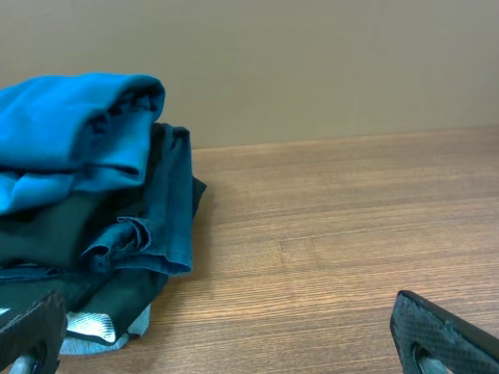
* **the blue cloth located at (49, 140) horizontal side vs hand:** left
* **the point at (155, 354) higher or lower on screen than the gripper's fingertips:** lower
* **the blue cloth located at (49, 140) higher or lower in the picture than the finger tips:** higher
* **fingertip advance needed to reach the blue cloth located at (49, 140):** 0.194 m
